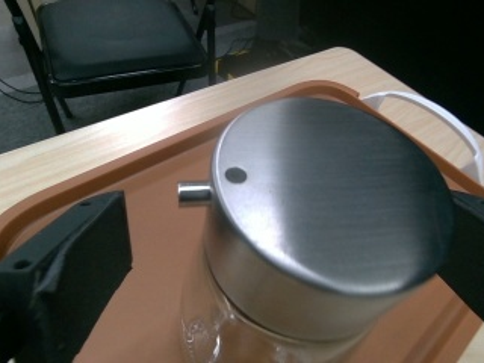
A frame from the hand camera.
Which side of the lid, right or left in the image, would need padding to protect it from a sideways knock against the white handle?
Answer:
right
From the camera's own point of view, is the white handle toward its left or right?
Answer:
right
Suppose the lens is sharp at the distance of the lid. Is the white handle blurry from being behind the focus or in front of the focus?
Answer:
behind the focus
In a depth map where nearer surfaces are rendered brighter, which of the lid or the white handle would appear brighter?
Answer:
the lid
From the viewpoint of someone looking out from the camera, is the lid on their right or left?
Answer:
right
